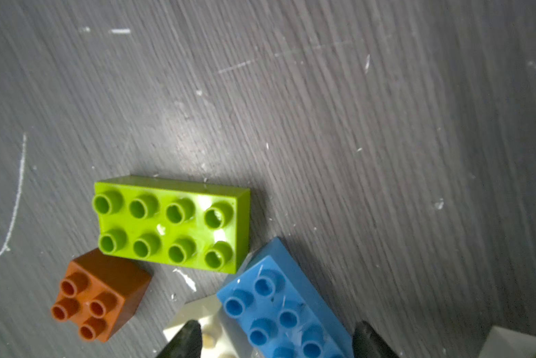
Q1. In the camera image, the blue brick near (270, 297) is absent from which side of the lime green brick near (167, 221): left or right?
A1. Left

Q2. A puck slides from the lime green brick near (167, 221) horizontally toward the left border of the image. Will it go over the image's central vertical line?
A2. No

